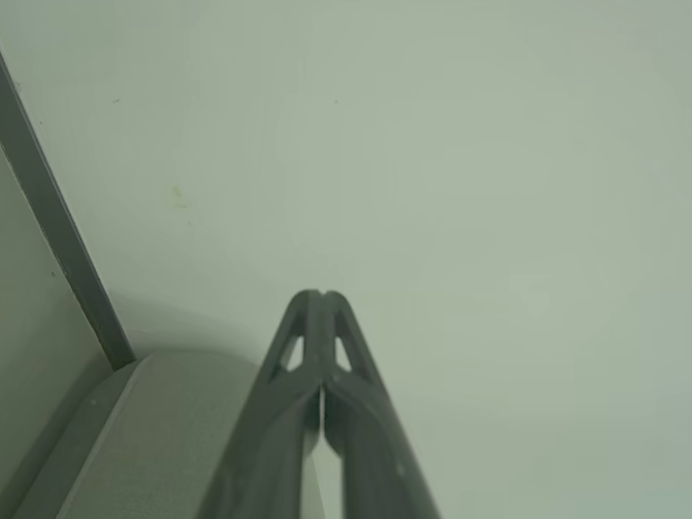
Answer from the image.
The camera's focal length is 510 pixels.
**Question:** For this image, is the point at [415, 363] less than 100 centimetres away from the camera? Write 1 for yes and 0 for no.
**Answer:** 1

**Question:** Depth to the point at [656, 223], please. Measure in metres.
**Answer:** 0.645 metres

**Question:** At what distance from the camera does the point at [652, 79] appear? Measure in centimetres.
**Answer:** 55.4 centimetres

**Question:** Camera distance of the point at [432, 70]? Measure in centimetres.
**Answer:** 56.2 centimetres

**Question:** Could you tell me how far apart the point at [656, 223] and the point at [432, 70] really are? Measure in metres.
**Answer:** 0.343 metres

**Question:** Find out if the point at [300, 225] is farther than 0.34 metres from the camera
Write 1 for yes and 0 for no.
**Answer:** 1

